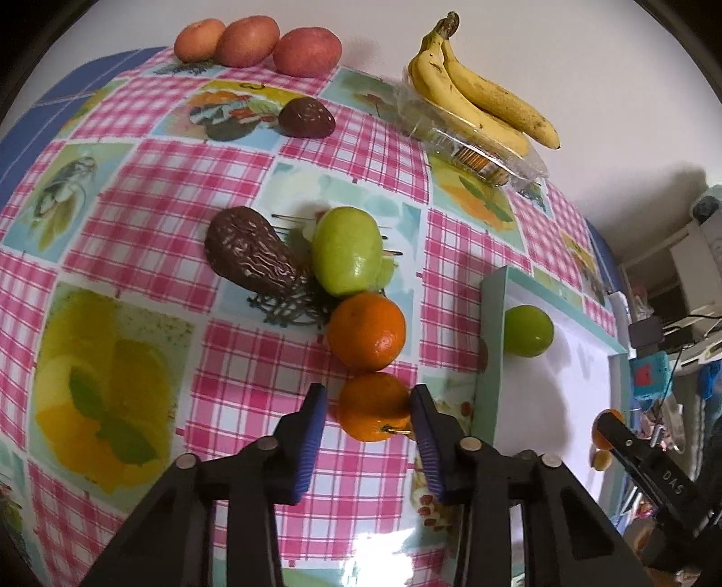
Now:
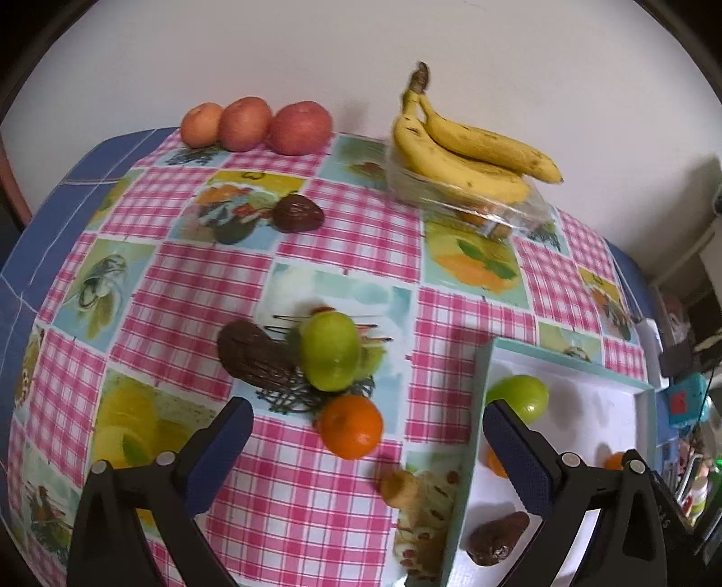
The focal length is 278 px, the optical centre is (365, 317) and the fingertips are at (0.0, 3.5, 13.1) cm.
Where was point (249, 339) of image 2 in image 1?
[251, 225]
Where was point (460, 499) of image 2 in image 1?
[484, 430]
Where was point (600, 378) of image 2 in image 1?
[585, 331]
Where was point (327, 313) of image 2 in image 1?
[349, 207]
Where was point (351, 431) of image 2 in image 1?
[374, 326]
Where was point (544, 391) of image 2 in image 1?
[551, 323]
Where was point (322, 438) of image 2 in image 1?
[330, 353]
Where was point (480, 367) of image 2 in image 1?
[491, 293]
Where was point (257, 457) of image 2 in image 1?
[248, 383]
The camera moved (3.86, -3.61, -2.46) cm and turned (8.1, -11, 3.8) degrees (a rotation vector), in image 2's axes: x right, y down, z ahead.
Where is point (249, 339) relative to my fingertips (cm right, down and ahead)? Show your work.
In image 1: (251, 225)
Lens distortion: too large to triangulate
Estimated depth ≈ 15.8 cm
Right of the camera ≈ -7.1 cm
Down from the camera ≈ 1.3 cm
Offset = (right, down, depth) - fingertips = (-7.1, 1.3, 15.8) - (0.0, 3.5, 13.1) = (-7.1, -2.2, 2.7) cm
Is that point where the fingertips would close? no
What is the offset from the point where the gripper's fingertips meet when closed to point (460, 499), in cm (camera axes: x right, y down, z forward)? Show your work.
In image 1: (484, 430)
Lens distortion: large, but it mostly cancels out here
Without the rotation = (484, 430) rotated by (-8.1, 11, -3.8) degrees = (577, 484)
Shift in x = 577 - 460 = 117 px
Pixels from centre = 577 - 365 = 212 px
Depth = (focal length * move right - pixels from centre * move ahead) / shift = (278 * 3.86 - 212 * (-2.46)) / 117 = (1073.08 - (-521.52)) / 117 = 1594.6 / 117 = 13.6 cm
Right of the camera ≈ 5.8 cm
Down from the camera ≈ 11.1 cm
Offset = (right, down, depth) - fingertips = (5.8, 11.1, 13.6) - (0.0, 3.5, 13.1) = (5.8, 7.6, 0.5) cm
Is that point where the fingertips would close? no
